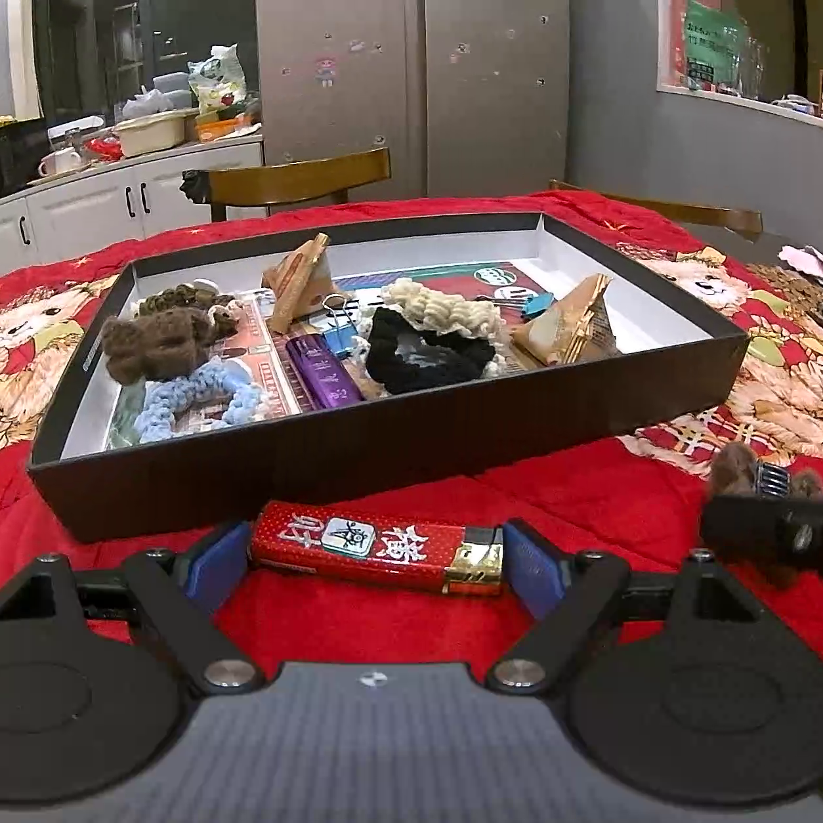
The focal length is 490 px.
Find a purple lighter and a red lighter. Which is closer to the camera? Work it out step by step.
Purple lighter: at (323, 371), depth ~ 21.8 cm
Red lighter: at (377, 547), depth ~ 14.6 cm
Depths: 14.6 < 21.8
Answer: red lighter
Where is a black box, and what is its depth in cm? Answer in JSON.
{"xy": [390, 421], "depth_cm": 16.2}
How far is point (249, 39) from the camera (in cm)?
153.2
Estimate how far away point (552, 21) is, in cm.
106.3
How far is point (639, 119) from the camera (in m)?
1.048
